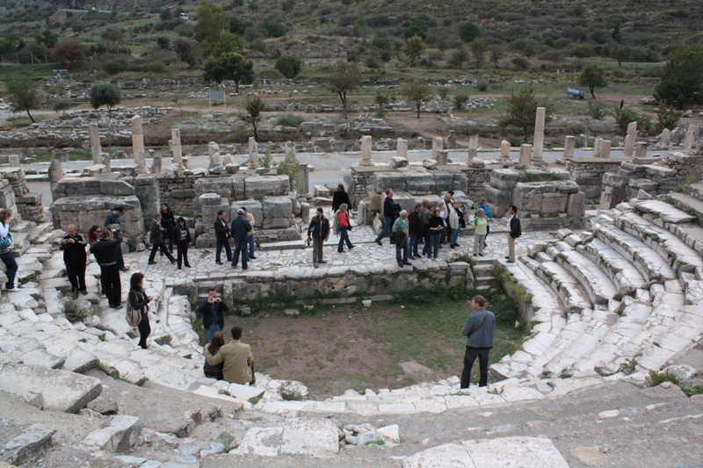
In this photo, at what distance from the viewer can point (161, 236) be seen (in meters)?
11.1

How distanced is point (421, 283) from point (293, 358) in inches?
135

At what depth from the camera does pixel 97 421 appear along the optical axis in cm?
454

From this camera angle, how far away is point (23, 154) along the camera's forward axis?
93.8 feet

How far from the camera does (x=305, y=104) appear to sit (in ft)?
131

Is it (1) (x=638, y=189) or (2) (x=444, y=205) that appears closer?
(2) (x=444, y=205)

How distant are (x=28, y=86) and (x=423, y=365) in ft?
121

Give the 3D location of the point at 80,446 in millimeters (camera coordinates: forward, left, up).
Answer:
(4070, 2008, -1575)

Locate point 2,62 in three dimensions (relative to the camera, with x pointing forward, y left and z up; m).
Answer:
(64.19, 40.80, 20.01)

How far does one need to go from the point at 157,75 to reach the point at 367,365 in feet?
176

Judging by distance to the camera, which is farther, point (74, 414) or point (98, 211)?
point (98, 211)

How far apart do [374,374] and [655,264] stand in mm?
5357

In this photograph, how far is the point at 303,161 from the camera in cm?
2561

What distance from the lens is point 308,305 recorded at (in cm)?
1059

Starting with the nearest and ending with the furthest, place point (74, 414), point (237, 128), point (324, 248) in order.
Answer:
point (74, 414)
point (324, 248)
point (237, 128)

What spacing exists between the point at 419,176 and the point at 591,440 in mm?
9782

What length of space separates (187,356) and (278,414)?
8.90ft

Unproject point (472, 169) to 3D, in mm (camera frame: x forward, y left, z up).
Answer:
(16344, -3593, 1908)

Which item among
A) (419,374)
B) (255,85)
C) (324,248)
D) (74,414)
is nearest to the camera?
(74,414)

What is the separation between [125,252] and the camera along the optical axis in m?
12.1

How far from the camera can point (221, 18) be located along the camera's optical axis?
200 ft

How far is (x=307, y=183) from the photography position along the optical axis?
1748 centimetres

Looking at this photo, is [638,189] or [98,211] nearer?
[98,211]
